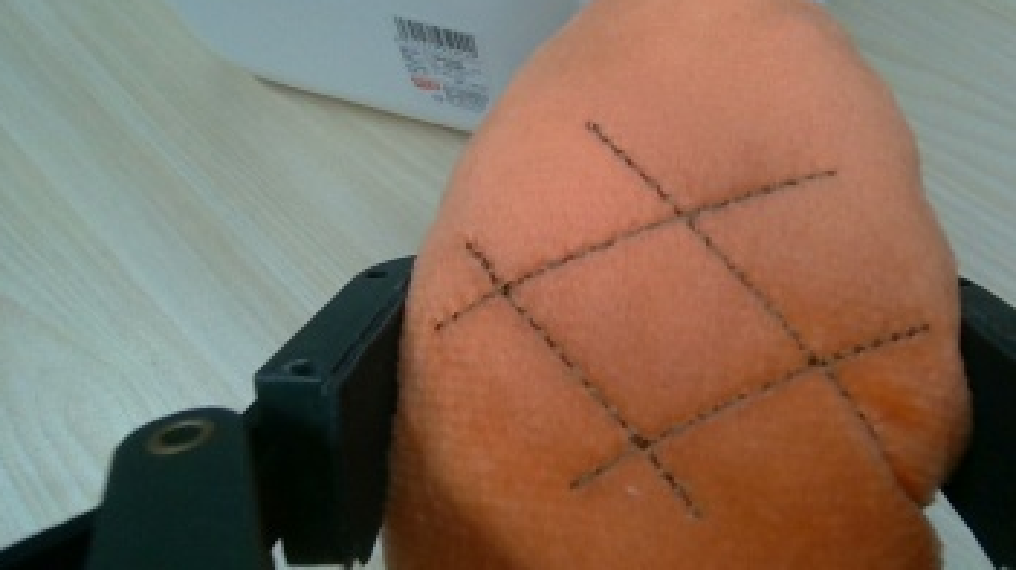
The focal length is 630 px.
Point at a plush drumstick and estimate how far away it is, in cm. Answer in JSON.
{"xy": [681, 426], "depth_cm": 6.4}
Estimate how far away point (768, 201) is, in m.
0.067
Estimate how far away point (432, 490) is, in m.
0.070
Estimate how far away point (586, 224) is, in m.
0.068
